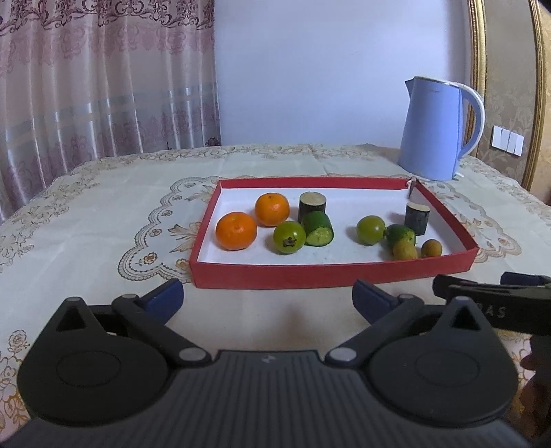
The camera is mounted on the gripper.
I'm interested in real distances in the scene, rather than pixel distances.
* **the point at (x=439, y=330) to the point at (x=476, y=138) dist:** 58.3cm
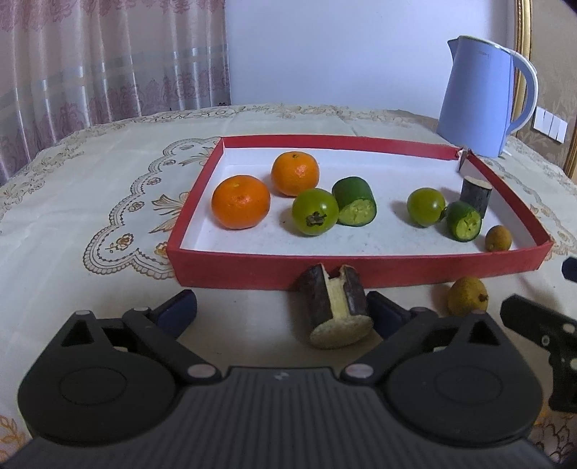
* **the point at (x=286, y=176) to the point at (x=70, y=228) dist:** 22.4cm
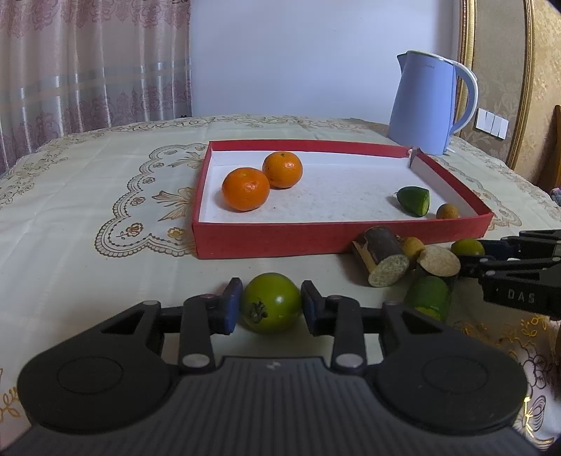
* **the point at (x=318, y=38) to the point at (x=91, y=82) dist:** 92.6cm
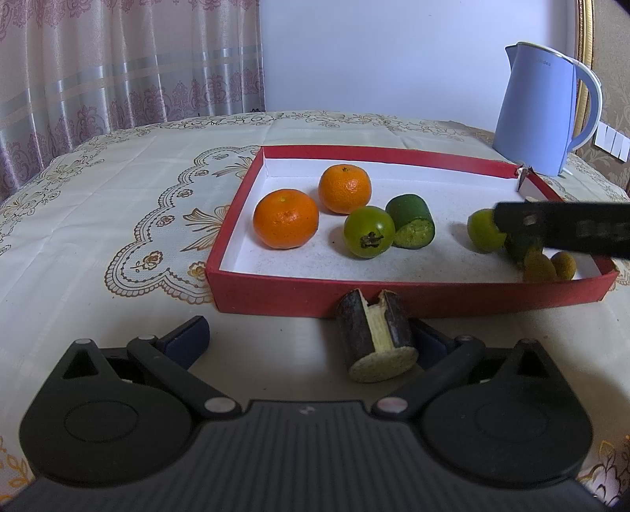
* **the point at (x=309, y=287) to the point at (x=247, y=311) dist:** 4.2cm
